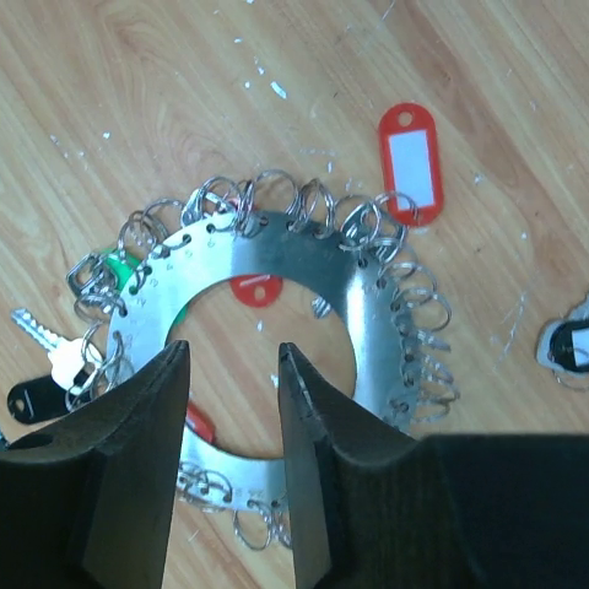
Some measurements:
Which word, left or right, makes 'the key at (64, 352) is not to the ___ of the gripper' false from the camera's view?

Left

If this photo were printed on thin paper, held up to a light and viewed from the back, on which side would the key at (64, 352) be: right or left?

Right

